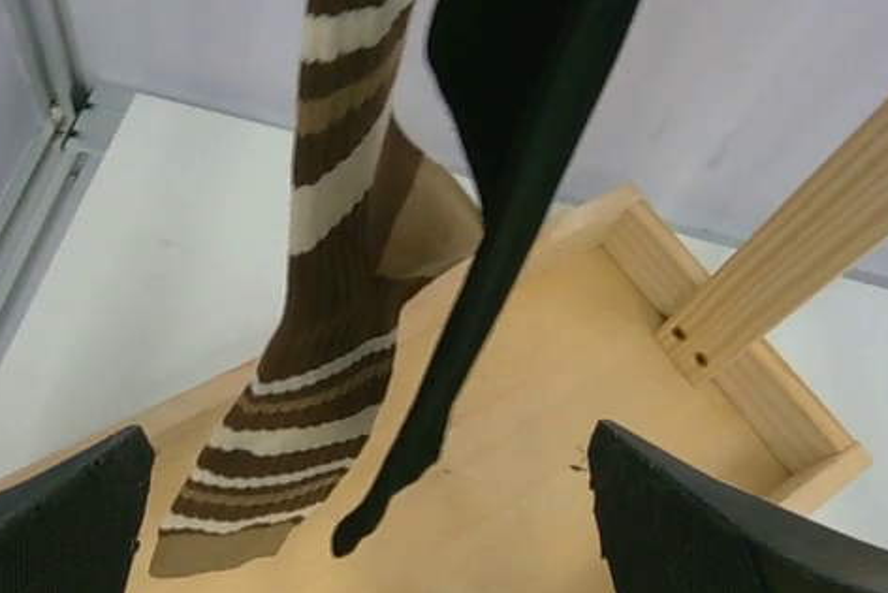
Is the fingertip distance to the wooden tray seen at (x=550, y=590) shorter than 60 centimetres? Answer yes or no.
Yes
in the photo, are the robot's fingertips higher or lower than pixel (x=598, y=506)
Higher
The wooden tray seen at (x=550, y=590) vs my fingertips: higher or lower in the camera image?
Lower
